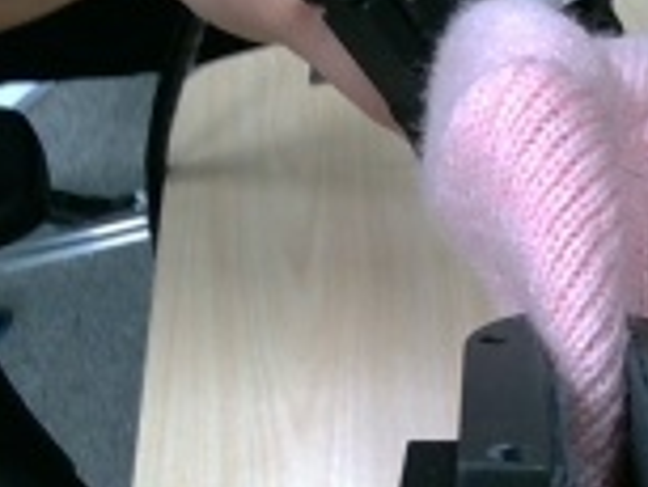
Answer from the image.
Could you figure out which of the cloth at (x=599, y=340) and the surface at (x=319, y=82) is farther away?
the surface at (x=319, y=82)
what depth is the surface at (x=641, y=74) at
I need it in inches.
roughly 5.3 in
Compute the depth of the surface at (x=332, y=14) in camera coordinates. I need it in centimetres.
roughly 22.9 cm
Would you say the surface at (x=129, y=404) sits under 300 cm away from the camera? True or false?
true
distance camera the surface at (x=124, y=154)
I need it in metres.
roughly 1.461 m
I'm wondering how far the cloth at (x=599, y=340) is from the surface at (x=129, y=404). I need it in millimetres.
roughly 1160 mm
